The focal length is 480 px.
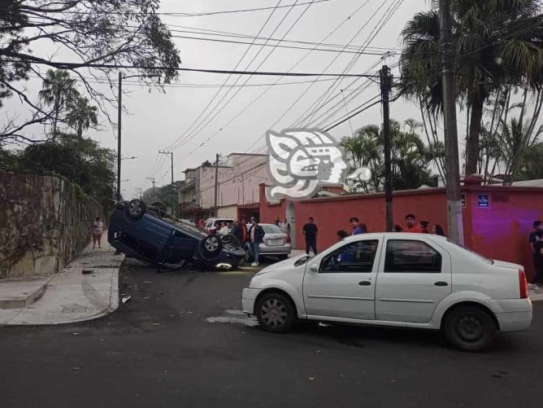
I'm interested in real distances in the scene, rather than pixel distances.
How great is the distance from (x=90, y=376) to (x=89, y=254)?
15177 mm

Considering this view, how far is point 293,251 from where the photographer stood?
2319cm

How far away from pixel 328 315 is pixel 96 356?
3.03 metres

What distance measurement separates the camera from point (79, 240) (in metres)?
19.2

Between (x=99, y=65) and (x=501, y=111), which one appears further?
(x=501, y=111)

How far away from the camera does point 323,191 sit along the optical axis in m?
25.5

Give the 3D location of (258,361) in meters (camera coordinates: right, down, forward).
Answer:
(-0.15, 1.82, 5.58)

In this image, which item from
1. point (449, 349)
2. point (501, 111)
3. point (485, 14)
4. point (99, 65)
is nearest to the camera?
point (449, 349)

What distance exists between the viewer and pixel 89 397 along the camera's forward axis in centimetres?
432

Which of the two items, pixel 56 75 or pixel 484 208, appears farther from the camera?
pixel 56 75

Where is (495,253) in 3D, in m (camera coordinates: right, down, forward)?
(5.95, 1.32, 12.93)

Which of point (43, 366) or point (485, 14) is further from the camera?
point (485, 14)

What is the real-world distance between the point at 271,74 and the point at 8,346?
8.58 metres

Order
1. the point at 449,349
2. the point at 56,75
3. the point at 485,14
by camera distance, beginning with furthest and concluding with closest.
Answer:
the point at 56,75 → the point at 485,14 → the point at 449,349

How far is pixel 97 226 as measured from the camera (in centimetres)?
2249

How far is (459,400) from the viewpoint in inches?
175

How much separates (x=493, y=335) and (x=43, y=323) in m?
6.42

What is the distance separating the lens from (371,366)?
545 cm

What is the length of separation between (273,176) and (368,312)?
25604 mm

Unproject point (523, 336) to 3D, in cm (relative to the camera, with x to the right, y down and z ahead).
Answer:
(362, 190, 699)

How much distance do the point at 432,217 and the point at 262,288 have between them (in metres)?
8.63

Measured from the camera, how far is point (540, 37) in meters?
14.2

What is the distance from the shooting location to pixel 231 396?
175 inches
